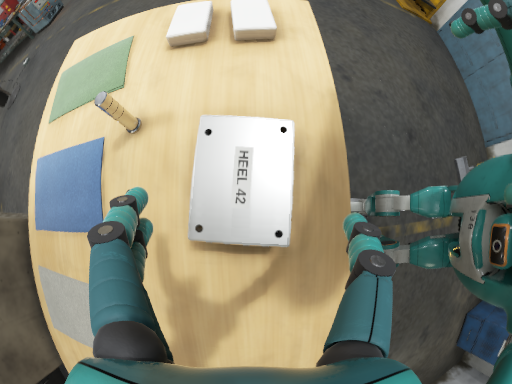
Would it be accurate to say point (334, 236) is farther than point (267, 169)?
Yes

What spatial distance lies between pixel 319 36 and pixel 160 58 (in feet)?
0.94

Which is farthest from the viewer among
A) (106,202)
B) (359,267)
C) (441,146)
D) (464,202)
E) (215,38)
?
(441,146)

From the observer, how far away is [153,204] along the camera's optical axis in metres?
0.24

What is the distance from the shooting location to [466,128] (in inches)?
48.28

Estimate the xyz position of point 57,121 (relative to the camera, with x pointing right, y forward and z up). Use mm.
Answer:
(-405, 246, 144)

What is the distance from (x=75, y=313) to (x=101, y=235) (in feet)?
1.22

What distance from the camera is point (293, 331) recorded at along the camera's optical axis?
230mm

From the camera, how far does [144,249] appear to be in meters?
0.10

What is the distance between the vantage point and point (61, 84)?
0.25 m

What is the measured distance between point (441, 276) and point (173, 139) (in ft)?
6.62

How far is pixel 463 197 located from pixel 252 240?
0.55m

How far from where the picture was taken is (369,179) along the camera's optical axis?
1.11 m

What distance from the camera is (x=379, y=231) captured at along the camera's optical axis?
10.2 cm

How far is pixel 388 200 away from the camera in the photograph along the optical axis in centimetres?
62.9

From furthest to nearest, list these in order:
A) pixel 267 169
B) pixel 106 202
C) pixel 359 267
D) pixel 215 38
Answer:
pixel 215 38 → pixel 106 202 → pixel 267 169 → pixel 359 267

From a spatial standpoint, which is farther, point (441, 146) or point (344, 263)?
point (441, 146)

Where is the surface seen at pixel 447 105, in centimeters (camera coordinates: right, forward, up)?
(195.1, 123.2, 88.1)

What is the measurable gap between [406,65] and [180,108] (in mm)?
2114

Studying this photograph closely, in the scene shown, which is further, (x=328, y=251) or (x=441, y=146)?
(x=441, y=146)

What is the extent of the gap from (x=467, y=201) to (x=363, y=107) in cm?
107.7

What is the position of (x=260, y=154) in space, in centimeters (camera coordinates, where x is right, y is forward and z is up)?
(0.4, 19.3, 3.6)

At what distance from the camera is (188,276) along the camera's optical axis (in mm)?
233
